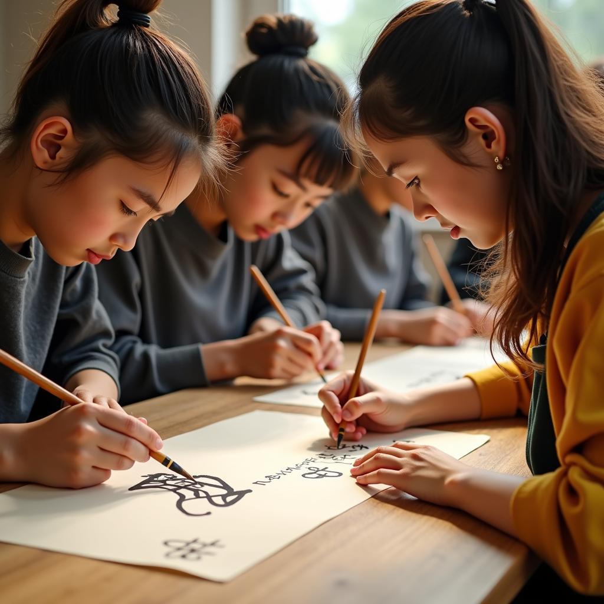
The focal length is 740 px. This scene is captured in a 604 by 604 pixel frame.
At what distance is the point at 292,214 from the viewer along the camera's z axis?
1219 millimetres

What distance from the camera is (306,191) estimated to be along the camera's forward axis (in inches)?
46.8

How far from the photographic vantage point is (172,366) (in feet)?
3.51

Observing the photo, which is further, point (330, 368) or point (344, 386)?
point (330, 368)

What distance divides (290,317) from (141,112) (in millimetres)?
652

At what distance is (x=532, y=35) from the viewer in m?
0.66

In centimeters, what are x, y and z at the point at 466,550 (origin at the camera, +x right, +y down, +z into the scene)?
(11, 17, 51)

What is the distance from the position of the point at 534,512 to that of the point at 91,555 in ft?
1.02

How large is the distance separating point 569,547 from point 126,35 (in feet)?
2.11

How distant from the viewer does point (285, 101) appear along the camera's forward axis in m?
1.17

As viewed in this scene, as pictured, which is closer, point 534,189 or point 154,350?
point 534,189

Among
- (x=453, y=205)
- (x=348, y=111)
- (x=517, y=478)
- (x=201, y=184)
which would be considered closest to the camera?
(x=517, y=478)

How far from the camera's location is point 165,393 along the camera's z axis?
3.51ft

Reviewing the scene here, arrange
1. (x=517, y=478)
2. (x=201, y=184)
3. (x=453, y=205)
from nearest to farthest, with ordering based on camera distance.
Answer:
(x=517, y=478), (x=453, y=205), (x=201, y=184)

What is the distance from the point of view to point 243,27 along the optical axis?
1931mm

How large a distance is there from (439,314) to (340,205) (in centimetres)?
43

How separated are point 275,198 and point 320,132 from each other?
5.0 inches

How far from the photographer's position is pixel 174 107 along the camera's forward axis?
0.78m

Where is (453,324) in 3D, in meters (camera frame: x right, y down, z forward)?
(0.30, 0.04, 1.48)

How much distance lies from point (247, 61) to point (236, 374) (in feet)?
1.85

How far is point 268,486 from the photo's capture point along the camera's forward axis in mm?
635

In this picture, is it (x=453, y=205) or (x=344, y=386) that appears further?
(x=344, y=386)

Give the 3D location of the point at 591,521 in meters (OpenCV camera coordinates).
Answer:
(0.19, 0.15, 0.50)
